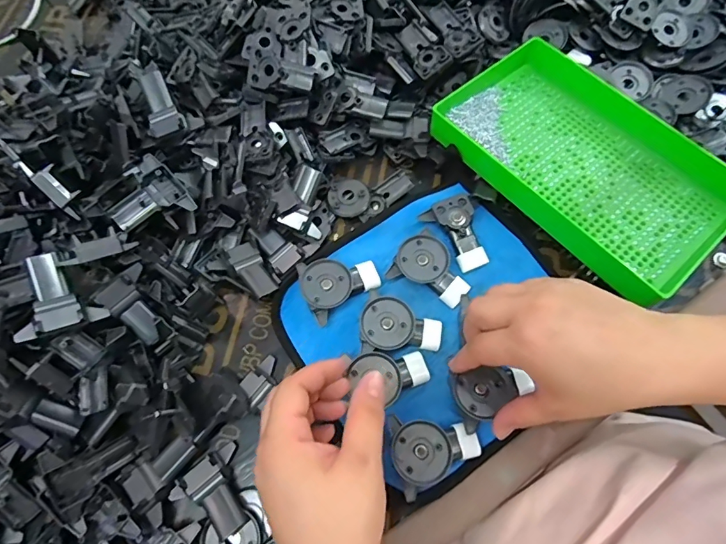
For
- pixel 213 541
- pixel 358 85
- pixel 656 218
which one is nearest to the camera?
pixel 213 541

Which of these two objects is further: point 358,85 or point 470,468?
point 358,85

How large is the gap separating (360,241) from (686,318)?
24.7 centimetres

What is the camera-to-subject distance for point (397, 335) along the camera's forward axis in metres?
0.351

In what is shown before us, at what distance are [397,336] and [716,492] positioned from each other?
8.14 inches

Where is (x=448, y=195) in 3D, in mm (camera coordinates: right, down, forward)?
(80, -72, 415)

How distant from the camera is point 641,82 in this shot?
1.457 feet

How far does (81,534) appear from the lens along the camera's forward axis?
1.041ft

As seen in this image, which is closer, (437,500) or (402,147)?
(437,500)

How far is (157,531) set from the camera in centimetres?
32.7

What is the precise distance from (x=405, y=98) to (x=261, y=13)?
153mm

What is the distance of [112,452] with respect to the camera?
1.100 ft

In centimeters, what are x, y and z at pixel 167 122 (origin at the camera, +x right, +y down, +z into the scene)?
(-17.0, -13.0, 38.7)

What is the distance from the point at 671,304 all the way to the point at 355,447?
0.306 meters

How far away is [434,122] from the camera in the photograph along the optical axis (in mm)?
403

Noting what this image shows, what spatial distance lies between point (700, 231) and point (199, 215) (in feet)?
1.413

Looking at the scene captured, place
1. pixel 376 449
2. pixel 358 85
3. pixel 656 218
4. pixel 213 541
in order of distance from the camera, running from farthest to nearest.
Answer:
pixel 358 85, pixel 656 218, pixel 213 541, pixel 376 449

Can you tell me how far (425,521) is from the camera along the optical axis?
325 millimetres

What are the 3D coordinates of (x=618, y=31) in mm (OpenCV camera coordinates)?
(261, -246, 455)

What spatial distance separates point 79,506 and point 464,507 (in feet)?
0.920

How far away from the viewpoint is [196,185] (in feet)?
1.280

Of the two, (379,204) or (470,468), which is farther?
(379,204)

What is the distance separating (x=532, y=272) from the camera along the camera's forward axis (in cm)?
38.8
